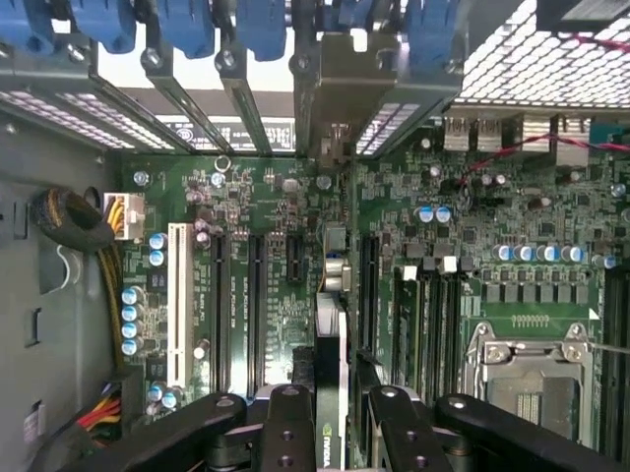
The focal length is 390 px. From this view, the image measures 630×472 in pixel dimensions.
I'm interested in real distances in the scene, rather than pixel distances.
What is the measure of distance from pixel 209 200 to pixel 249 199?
0.02 meters

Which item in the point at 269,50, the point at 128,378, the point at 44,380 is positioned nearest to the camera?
the point at 269,50

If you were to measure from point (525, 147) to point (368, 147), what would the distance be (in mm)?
79

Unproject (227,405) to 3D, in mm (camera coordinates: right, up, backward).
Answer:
(-21, -41, -96)

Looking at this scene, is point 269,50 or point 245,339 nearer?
point 269,50

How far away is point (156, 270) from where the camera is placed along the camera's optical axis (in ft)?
0.69

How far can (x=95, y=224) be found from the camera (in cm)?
17.0

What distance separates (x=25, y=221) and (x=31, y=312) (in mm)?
36

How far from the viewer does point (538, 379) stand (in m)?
0.22

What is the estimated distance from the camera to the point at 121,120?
0.15m

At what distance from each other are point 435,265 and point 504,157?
69 mm

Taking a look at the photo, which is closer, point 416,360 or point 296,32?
point 296,32

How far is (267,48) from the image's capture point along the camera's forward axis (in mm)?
99

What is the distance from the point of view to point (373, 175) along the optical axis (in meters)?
0.22

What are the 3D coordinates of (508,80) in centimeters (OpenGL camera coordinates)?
(7.8, 6.4, -15.3)

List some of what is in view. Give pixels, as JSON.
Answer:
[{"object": "gpu", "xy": [332, 324]}]

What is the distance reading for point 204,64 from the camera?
0.11 meters

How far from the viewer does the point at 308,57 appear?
106 millimetres
